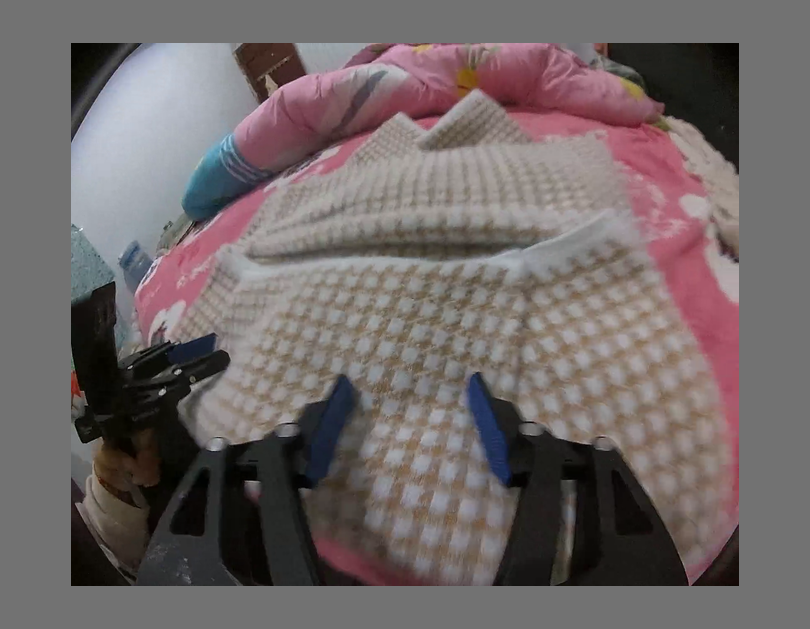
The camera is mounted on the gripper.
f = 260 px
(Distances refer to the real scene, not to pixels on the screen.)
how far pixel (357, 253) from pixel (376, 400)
11.5 cm
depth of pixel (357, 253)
19.3 cm
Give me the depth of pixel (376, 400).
13.1 cm
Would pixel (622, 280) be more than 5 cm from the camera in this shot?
yes
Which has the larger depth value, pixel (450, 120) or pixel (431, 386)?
pixel (450, 120)
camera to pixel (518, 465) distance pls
6.7 cm
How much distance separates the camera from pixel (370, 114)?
50.2 cm
